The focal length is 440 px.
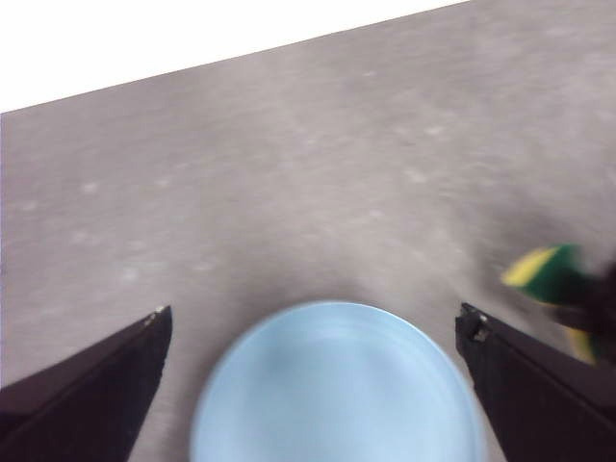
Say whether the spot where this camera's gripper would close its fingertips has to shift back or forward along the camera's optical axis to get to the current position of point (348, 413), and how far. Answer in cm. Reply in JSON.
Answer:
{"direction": "forward", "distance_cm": 20.4}

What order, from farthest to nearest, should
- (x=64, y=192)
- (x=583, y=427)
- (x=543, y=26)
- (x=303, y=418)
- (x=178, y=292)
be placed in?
(x=543, y=26) → (x=64, y=192) → (x=178, y=292) → (x=303, y=418) → (x=583, y=427)

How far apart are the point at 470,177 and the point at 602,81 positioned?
0.304m

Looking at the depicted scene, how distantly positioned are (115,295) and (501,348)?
38.7 cm

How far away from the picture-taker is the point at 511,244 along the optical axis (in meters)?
0.449

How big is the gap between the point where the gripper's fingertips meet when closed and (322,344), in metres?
0.248

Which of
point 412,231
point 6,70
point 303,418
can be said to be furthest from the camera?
point 6,70

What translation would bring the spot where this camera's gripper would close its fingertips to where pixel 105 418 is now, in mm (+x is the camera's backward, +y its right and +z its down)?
(36, -46, 14)

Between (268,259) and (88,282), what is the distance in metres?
0.173

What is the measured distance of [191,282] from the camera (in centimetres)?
42.2

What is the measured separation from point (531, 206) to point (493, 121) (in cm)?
14.9

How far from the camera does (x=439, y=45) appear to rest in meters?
0.698

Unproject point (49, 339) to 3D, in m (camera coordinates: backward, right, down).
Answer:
(-0.386, -0.233, 0.095)

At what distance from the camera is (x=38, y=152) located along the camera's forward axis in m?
0.548

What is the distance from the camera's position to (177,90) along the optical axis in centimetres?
63.0

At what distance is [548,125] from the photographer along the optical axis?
56.9cm

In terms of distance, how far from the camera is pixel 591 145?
54.4 centimetres

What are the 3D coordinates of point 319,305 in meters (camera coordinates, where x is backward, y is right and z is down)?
(-0.373, 0.003, 0.063)

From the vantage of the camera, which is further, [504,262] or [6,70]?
[6,70]

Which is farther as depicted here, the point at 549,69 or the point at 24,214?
the point at 549,69

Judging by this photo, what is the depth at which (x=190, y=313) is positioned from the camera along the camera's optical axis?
40.1cm

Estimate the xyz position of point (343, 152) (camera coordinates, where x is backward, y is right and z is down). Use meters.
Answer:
(-0.542, 0.035, -0.098)

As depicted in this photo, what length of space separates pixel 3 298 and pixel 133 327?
15.36 inches

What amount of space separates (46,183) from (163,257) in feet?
0.636

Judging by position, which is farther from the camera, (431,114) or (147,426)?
(431,114)

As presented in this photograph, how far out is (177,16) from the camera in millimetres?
589

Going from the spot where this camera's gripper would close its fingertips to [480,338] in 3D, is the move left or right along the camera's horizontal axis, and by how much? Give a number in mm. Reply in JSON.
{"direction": "right", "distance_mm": 44}
